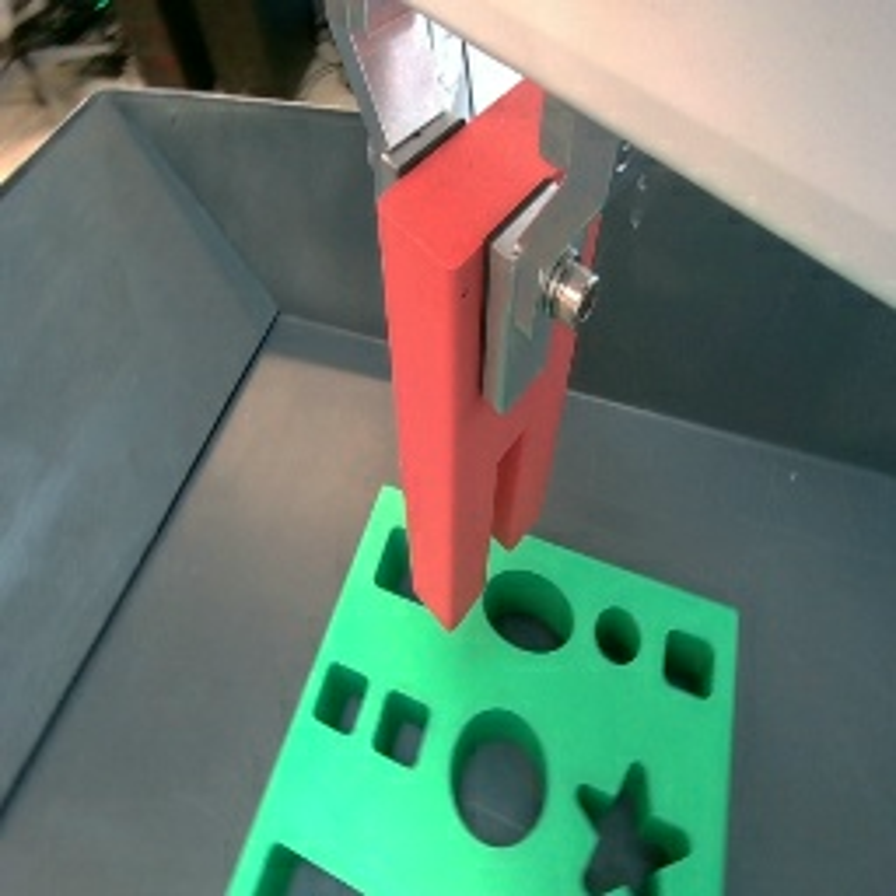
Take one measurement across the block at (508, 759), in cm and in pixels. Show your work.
Actual size ≈ 23.1 cm
Edges: (304, 689), (724, 835)
Size in pixels = √((724 - 304)² + (835 - 689)²) = 445 px
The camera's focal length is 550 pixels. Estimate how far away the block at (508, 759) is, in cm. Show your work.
Depth = focal length · actual size / size in pixels = 550 · 23.1 / 445 = 28.6 cm
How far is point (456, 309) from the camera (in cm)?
11.7
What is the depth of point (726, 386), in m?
0.415
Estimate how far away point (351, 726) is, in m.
0.354
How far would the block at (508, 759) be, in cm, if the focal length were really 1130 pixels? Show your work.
Depth = focal length · actual size / size in pixels = 1130 · 23.1 / 445 = 58.7 cm
